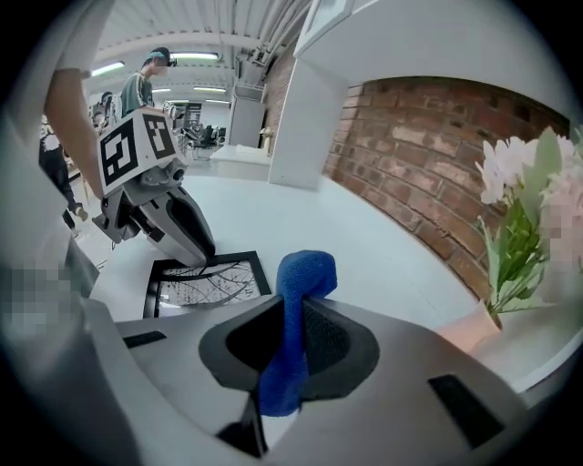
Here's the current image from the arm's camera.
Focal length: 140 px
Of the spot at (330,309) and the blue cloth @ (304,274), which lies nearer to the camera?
spot at (330,309)
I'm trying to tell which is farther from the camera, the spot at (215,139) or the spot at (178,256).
spot at (215,139)
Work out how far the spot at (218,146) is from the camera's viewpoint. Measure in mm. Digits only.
3448
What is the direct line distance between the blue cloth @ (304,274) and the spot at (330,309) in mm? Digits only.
36
